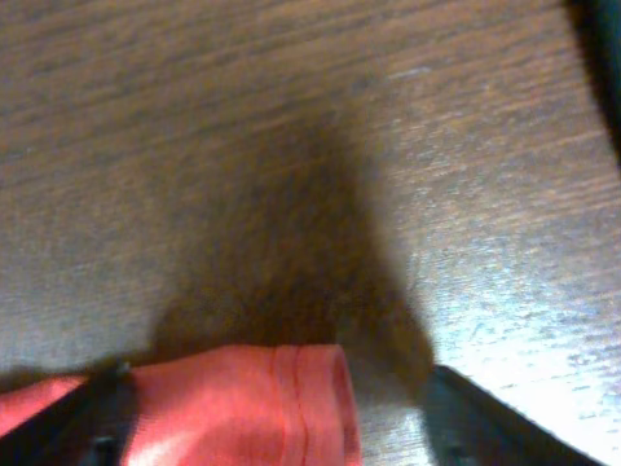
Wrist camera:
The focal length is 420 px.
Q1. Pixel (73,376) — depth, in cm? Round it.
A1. 10 centimetres

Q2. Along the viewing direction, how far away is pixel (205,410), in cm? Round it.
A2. 9 centimetres

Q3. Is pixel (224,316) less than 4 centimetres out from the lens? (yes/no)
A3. No

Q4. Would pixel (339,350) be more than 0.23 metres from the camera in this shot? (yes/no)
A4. No

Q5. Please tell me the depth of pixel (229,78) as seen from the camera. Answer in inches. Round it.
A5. 4 inches

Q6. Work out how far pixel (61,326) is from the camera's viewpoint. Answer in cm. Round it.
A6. 10 centimetres

